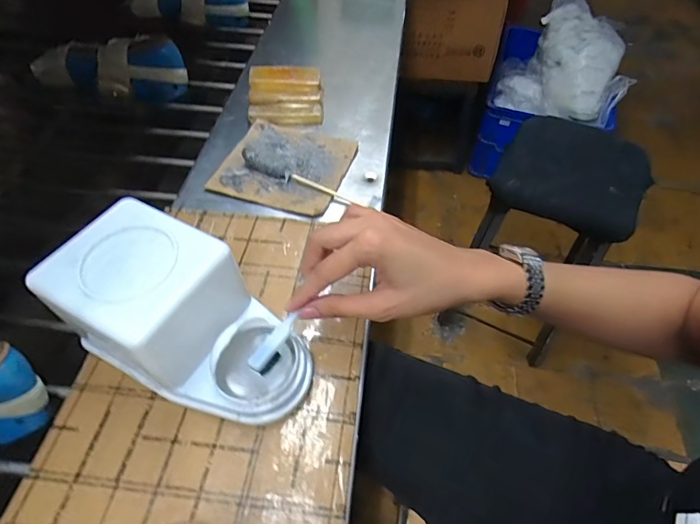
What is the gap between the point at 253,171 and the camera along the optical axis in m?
0.518

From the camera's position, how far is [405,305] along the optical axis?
307 mm

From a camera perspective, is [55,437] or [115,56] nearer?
[55,437]

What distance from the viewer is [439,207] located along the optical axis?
62.82 inches

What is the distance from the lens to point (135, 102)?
2.278 feet

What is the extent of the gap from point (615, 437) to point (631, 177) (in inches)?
24.81

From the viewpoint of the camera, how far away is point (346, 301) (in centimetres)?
32.2

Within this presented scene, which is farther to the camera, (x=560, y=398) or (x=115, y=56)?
(x=560, y=398)

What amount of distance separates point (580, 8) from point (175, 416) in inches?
71.40

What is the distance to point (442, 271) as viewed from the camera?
30.8 cm

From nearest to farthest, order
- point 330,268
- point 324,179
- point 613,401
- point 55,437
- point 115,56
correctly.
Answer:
point 330,268
point 55,437
point 324,179
point 115,56
point 613,401

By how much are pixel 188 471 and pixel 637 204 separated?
0.875m

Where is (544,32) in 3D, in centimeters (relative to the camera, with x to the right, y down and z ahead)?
(75.1, -88.2, 158.7)

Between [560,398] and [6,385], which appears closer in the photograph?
[6,385]

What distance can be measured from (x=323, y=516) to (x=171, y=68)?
667 millimetres

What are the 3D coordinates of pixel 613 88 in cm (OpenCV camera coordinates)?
(92.4, -60.8, 143.6)

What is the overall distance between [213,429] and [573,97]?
5.444ft

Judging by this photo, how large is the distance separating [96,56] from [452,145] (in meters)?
1.251

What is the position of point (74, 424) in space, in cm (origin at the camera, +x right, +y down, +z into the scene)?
(-21.3, 12.6, 34.7)

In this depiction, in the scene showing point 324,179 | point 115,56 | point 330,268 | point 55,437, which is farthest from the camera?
point 115,56

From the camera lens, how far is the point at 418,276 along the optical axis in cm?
30.3

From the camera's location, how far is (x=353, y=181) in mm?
508

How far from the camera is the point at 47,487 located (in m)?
0.321
